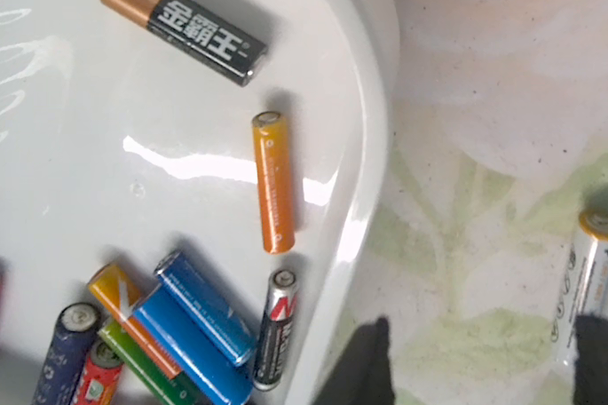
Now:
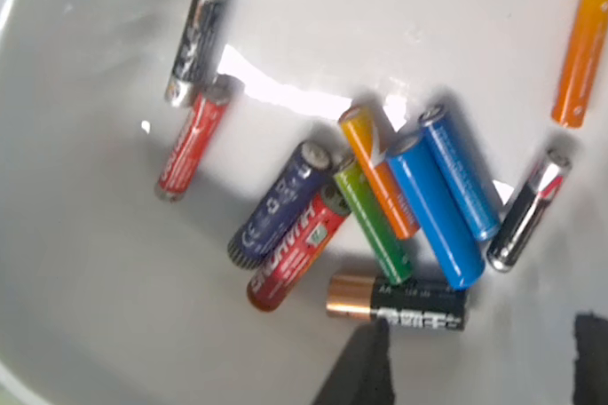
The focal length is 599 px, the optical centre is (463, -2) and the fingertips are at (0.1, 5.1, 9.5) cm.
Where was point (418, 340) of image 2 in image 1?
out of view
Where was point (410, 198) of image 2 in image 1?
[164, 342]
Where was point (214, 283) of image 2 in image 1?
out of view
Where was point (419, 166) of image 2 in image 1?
[164, 312]
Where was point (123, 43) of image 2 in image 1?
out of view
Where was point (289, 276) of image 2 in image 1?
out of view
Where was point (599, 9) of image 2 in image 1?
[267, 145]
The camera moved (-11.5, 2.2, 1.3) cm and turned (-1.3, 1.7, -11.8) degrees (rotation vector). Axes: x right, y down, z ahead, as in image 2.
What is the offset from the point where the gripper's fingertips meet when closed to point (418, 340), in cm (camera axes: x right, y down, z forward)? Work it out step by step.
In image 1: out of view, so can't triangulate
Estimated depth ~ 20.8 cm
Right of the camera ~ -1.6 cm
Down from the camera ~ 11.1 cm
Offset = (right, down, depth) - fingertips = (-1.6, 11.1, 20.8) - (0.1, 5.1, 9.5) = (-1.7, 6.0, 11.3) cm
Would closing now pinch that exact spot? no
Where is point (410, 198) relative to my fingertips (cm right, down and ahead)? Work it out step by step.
In image 1: (164, 342)
Lens distortion: small
Corrected for the turn = (164, 342) rotated by (1.3, -1.7, 11.8) degrees = (82, 260)
Disparity in x = 82 - 410 = -328 px
Pixels from centre = 82 - 463 = -381 px
Depth = (focal length * move right - pixels from centre * move ahead) / disparity = (599 * (-11.5) - (-381) * 1.3) / (-328) = (-6888.5 - (-495.3)) / (-328) = -6393.2 / (-328) = 19.5 cm
Right of the camera ~ -1.7 cm
Down from the camera ~ 6.0 cm
Offset = (right, down, depth) - fingertips = (-1.7, 6.0, 19.5) - (0.1, 5.1, 9.5) = (-1.8, 0.9, 10.0) cm
Would closing now pinch that exact spot? no
